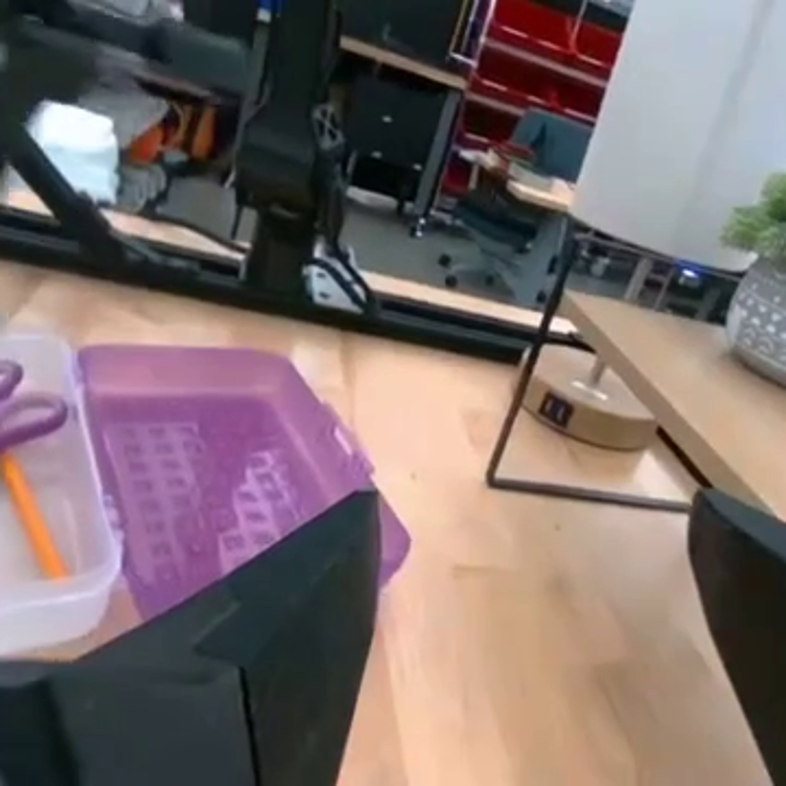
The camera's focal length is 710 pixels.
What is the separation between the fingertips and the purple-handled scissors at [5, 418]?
34.7 centimeters

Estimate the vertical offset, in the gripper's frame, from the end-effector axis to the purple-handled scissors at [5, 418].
down: 8.0 centimeters

